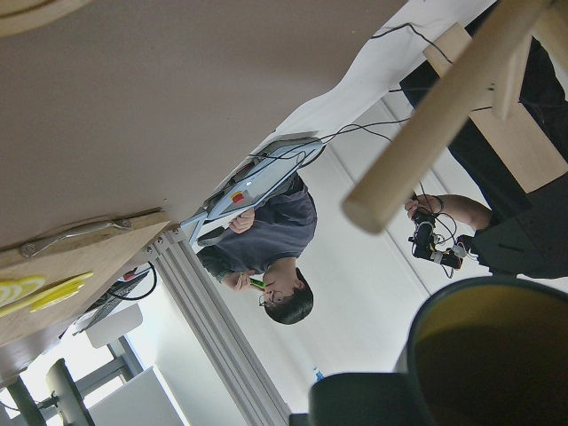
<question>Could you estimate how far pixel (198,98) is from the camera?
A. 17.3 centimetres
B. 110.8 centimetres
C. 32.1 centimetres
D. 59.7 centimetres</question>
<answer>C</answer>
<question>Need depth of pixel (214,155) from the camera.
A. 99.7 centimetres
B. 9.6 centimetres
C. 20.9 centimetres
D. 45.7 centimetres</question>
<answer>D</answer>
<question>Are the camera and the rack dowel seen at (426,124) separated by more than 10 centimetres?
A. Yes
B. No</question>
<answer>B</answer>
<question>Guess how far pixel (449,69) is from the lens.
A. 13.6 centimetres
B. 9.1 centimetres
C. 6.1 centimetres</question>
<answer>B</answer>
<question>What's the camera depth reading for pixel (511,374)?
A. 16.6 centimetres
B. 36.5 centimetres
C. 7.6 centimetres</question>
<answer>A</answer>
